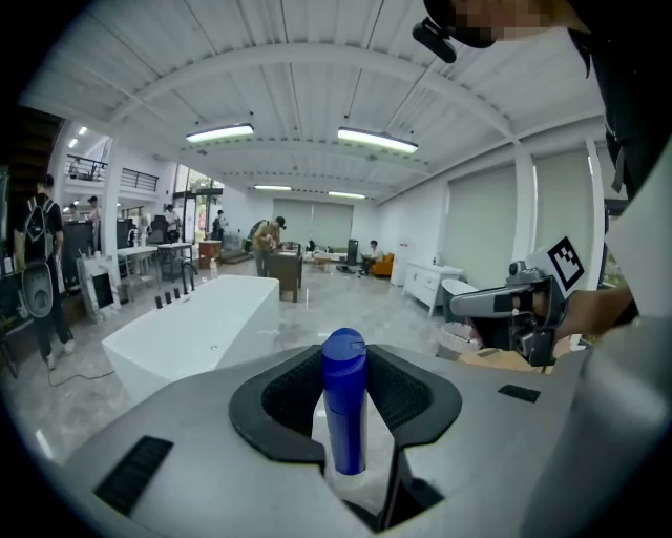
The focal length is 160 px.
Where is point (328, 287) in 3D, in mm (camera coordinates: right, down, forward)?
(-252, 383, 3175)

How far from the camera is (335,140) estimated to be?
2505 mm

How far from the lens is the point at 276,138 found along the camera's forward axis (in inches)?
95.72

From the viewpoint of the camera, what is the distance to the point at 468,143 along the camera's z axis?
5.833 feet

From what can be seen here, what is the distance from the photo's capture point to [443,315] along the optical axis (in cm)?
227.5

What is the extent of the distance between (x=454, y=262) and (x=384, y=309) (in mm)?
1640

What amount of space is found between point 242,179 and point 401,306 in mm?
5661

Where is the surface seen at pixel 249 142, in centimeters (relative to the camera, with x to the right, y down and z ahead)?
(-180.2, -249.5, 239.3)

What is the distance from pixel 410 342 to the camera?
1.641 metres

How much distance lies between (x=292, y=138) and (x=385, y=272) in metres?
4.008

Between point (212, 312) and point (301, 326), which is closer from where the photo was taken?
point (212, 312)

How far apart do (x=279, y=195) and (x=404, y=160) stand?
4067 mm

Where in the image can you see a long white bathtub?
(194,328)

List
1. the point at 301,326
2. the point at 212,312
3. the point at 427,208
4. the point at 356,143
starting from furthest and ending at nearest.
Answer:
the point at 427,208 → the point at 356,143 → the point at 301,326 → the point at 212,312

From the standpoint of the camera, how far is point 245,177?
4.203m

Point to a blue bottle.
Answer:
[343,405]

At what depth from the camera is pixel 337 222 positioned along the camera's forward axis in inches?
207.48

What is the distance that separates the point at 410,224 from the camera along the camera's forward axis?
4010 mm

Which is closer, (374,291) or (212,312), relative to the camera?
(212,312)
